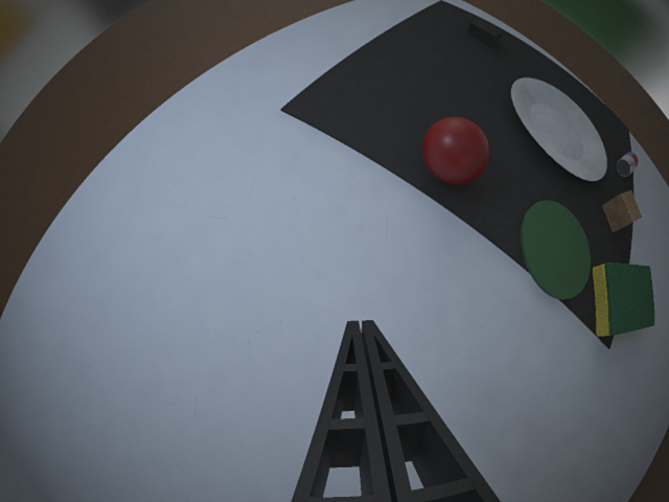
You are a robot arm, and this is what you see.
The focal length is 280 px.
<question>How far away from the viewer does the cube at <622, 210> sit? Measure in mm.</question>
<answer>approx. 189 mm</answer>
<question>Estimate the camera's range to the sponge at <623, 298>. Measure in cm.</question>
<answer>approx. 16.5 cm</answer>
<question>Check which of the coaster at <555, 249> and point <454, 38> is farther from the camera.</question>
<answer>point <454, 38></answer>
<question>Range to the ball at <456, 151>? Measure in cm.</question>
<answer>approx. 17.9 cm</answer>
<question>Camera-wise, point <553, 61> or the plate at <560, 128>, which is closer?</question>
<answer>the plate at <560, 128></answer>
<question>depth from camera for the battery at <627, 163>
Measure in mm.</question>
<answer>approx. 213 mm</answer>
